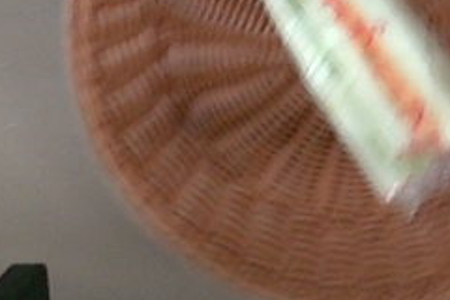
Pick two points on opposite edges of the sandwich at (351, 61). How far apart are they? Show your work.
Actual size ≈ 5.9 cm
Endpoints: (308, 90), (418, 18)
Size in the image = √((418 - 308)² + (90 - 18)²) = 131 px
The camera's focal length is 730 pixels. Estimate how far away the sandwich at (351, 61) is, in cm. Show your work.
Depth = focal length × actual size / size in the image = 730 × 5.9 / 131 = 32.9 cm
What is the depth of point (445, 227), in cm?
41.2
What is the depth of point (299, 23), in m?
0.339
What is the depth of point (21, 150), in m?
0.455
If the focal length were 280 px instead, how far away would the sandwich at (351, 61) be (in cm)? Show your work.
Depth = focal length × actual size / size in the image = 280 × 5.9 / 131 = 12.6 cm
